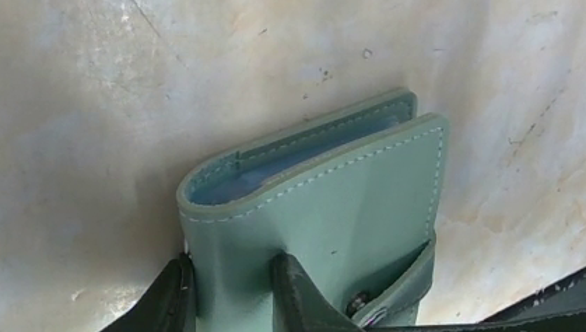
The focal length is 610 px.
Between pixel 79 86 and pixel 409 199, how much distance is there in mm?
92

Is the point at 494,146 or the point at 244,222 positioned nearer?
the point at 244,222

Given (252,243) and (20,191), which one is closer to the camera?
(20,191)

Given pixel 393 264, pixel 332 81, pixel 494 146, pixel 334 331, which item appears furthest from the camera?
pixel 494 146

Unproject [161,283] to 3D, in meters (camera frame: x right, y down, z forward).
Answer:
(-0.026, 0.023, 0.117)

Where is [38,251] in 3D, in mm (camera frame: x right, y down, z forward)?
(-53, 18, 121)

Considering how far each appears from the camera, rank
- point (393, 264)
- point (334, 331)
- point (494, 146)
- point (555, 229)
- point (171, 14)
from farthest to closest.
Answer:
point (555, 229) → point (494, 146) → point (393, 264) → point (171, 14) → point (334, 331)

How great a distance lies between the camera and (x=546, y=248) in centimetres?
28.1

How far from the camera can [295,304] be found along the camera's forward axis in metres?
0.107

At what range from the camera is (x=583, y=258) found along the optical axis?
31.4cm

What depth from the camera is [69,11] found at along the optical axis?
105 millimetres

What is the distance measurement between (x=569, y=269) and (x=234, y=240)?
0.236m

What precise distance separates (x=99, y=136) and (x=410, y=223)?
90 millimetres

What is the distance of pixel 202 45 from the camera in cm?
12.5

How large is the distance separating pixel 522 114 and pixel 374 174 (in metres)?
0.088

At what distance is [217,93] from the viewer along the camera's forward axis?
0.436 ft

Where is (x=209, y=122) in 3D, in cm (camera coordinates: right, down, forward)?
(-1.9, -1.0, 13.5)

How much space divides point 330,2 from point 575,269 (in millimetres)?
235

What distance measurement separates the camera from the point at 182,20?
0.120m

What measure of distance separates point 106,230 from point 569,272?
0.257 meters

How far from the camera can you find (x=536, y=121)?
22.3 centimetres

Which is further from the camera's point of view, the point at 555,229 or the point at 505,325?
the point at 555,229

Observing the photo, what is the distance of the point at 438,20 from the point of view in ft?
0.548
